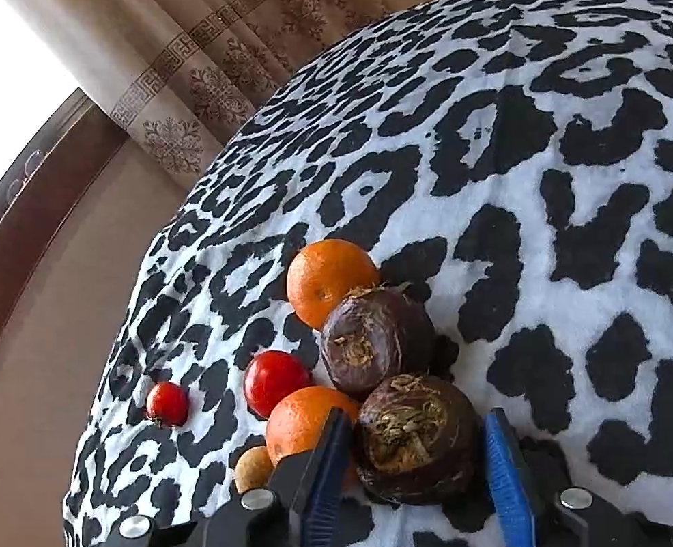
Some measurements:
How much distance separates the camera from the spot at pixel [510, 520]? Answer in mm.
72 mm

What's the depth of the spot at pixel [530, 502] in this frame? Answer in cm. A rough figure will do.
7 cm

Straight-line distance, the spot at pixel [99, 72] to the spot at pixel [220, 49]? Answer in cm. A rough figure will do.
24 cm

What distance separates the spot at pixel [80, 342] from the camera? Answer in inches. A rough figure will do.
27 in

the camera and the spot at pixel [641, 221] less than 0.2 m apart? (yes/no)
Yes

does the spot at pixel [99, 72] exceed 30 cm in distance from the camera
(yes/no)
Yes

